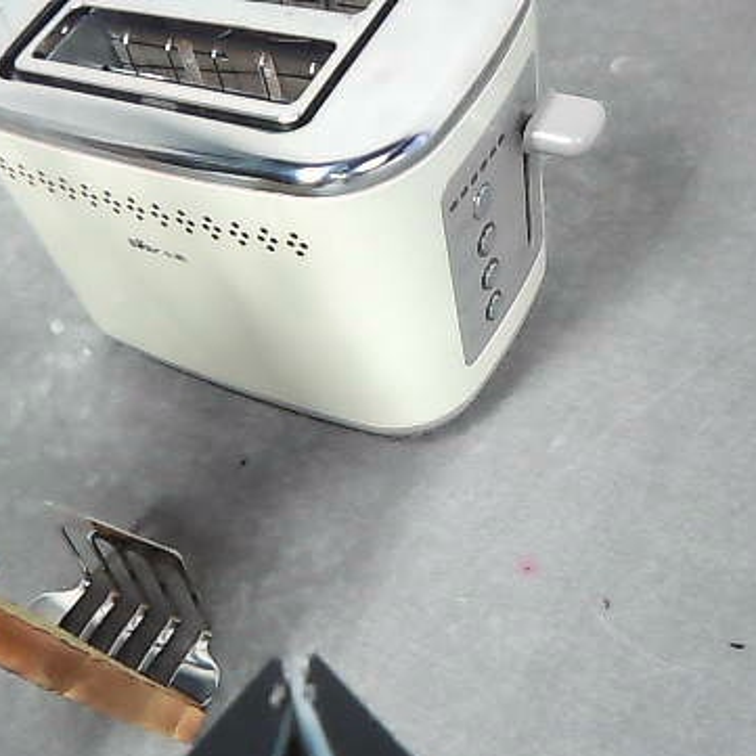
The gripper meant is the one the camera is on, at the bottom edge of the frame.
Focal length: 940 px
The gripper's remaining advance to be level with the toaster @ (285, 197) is 25.0 cm.
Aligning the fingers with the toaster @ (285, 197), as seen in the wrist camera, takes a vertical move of 5.0 cm up.
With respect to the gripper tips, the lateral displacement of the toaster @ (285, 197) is 0.4 cm to the left.
